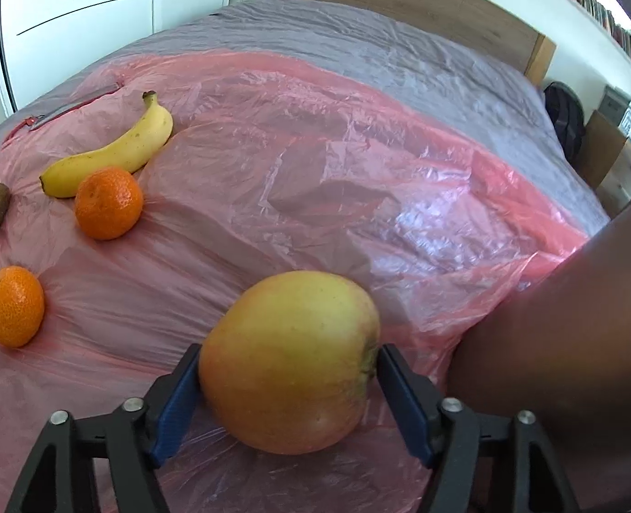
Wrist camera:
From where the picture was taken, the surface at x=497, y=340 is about 11.2 centimeters away.
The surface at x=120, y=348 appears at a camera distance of 9.7 centimeters.
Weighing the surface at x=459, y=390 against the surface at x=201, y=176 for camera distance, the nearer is the surface at x=459, y=390.
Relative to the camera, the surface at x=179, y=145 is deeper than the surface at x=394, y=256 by 3.7 centimeters.
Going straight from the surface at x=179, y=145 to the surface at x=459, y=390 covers 24.0 centimeters.
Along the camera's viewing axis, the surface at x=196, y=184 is 15.9 centimeters out.
